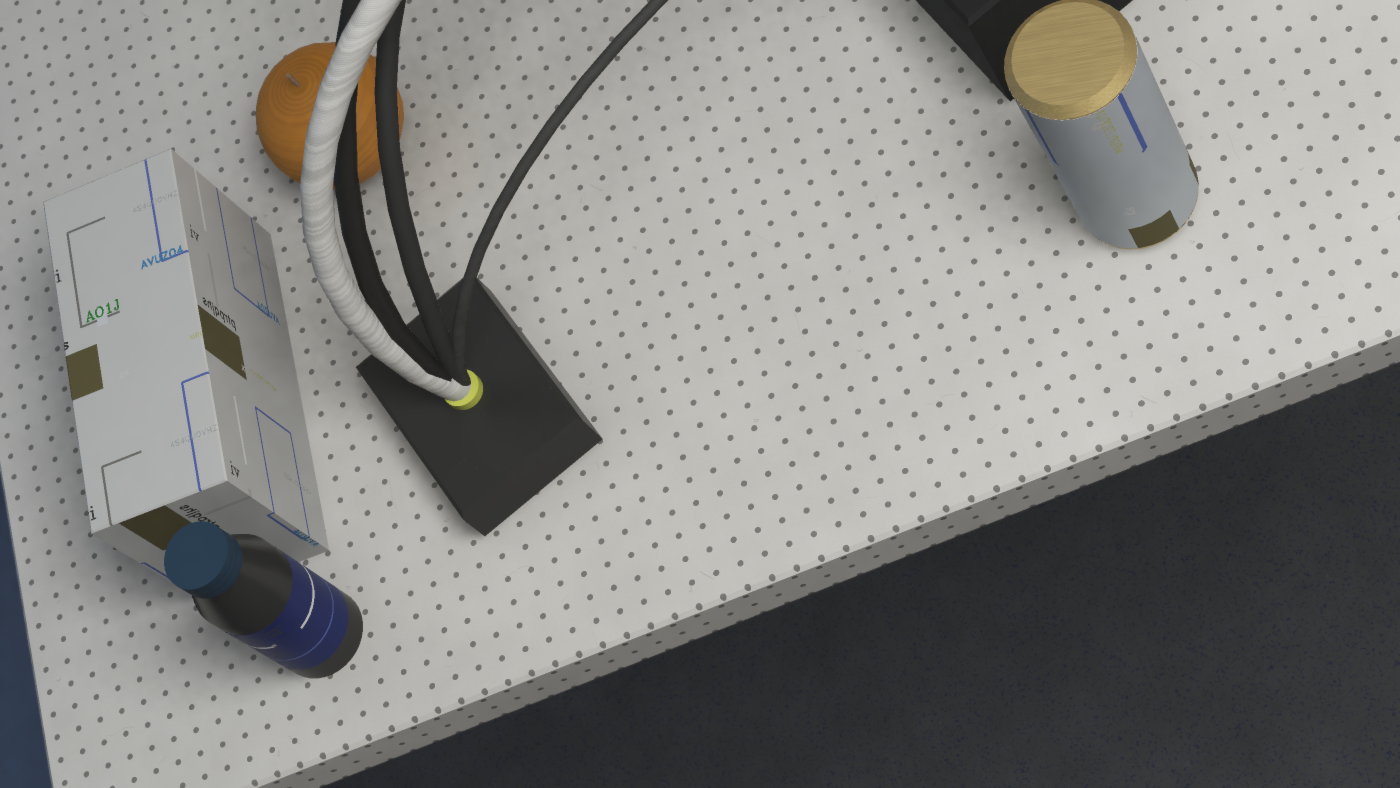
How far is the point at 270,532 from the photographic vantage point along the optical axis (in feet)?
4.209

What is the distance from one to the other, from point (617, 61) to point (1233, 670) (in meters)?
0.805

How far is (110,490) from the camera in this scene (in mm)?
1248

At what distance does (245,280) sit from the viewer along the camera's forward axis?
1.335 metres

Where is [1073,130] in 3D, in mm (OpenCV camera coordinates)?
(146, -103, 1124)

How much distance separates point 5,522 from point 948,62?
1.093 m

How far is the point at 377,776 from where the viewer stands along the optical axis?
85.02 inches

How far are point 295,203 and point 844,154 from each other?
0.916 ft

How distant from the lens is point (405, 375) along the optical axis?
126.1 cm

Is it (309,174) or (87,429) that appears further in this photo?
(87,429)

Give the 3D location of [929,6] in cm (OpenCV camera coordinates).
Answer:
(10.2, -17.3, 128.0)

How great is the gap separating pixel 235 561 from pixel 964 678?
91.8 cm

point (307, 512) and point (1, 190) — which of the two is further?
point (1, 190)

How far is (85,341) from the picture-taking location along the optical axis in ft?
4.206

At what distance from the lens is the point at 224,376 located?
1.269m

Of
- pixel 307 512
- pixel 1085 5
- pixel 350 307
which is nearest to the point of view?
pixel 1085 5

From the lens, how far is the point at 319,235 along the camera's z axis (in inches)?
46.75

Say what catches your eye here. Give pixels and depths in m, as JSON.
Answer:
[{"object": "can", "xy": [1102, 122], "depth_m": 1.121}, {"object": "box", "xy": [180, 364], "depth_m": 1.259}]
